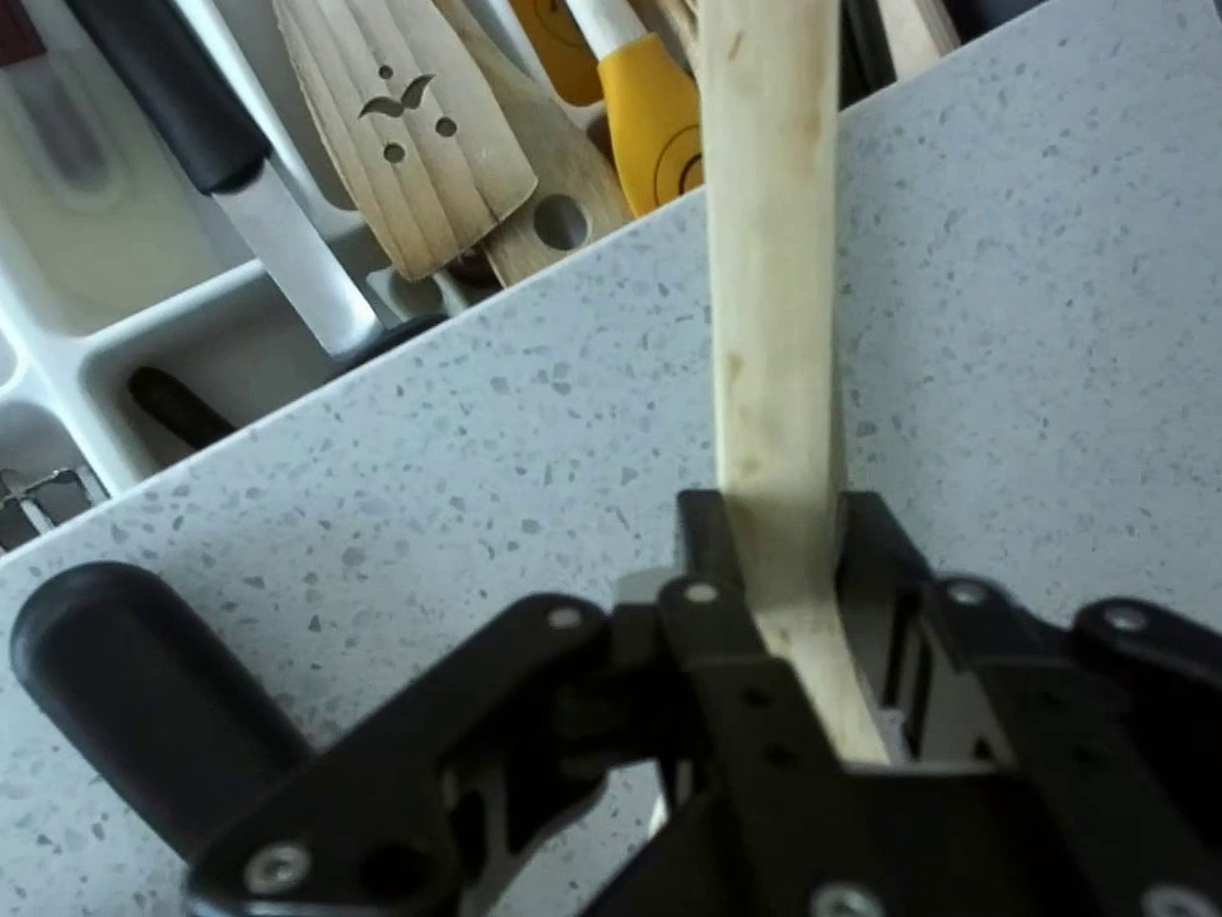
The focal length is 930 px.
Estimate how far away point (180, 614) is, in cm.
17.4
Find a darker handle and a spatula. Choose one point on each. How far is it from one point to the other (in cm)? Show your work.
Darker handle: at (173, 106), depth ≈ 30.1 cm
Spatula: at (411, 122), depth ≈ 31.0 cm
Difference in the image plane ≈ 7.5 cm
Depth difference = 31.0 − 30.1 = 0.9 cm
Total distance = √(difference in the image plane² + depth difference²) = √(7.5² + 0.9²) = 7.6 cm
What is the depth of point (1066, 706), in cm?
9.7
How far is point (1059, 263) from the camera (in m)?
0.270
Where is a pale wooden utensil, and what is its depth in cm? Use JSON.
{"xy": [768, 40], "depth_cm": 14.4}
